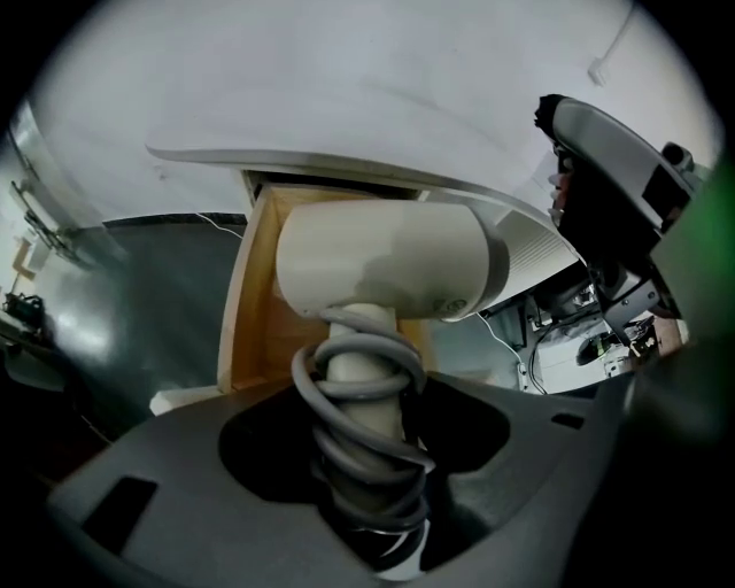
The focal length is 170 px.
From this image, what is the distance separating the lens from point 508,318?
1.077 meters

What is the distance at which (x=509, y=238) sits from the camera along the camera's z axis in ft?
1.673

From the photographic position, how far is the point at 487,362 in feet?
2.984

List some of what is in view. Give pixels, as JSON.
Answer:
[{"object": "dryer", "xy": [391, 258]}]

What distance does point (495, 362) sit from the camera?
0.915m

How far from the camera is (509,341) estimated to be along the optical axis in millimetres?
994

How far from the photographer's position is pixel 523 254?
0.473 m

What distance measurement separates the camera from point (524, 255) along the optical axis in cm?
47.2

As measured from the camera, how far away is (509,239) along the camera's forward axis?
509mm
